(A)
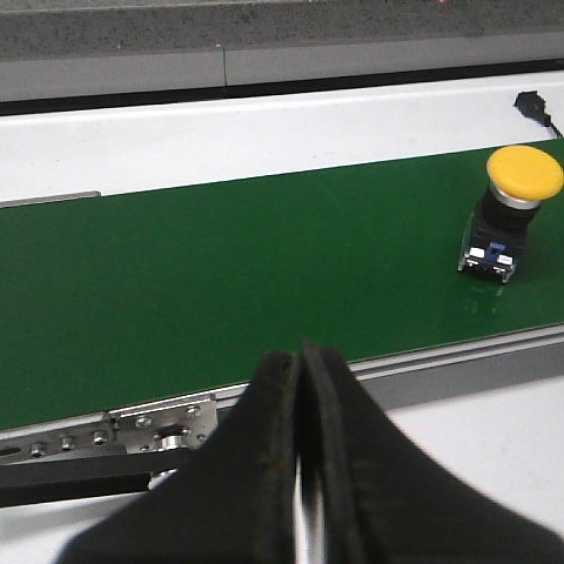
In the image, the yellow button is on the right.
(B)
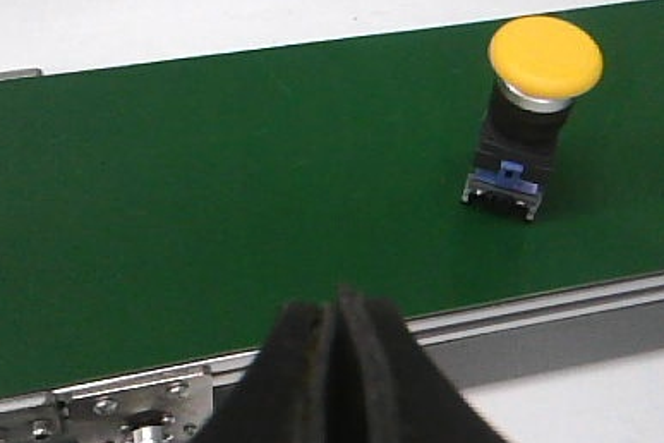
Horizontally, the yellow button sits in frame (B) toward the right.
